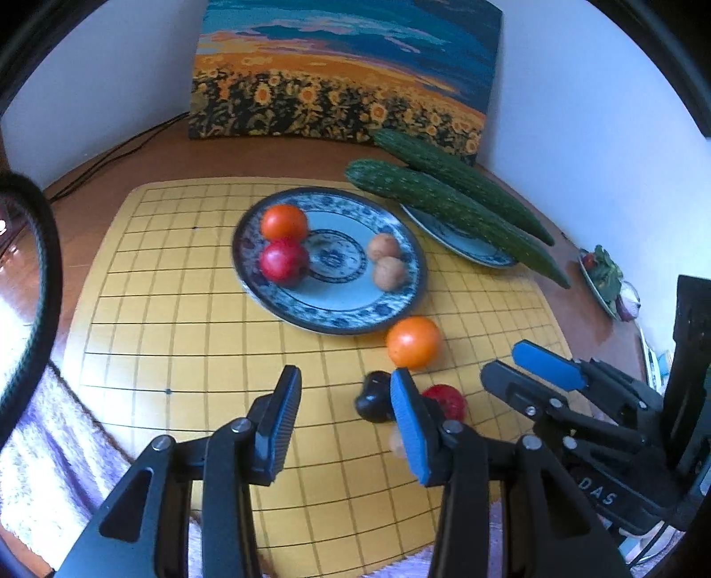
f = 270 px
Q: For a two-finger grasp, how wide is the red apple located at (285, 259)? Roughly is fine.
A: 3 cm.
Q: Of the blue patterned plate located at (339, 299) and the orange located at (413, 342), which one is farther from the camera?
A: The blue patterned plate.
Q: Find the distance between the red apple located at (285, 259) and the camera. Roughly is fine.
A: 16 cm.
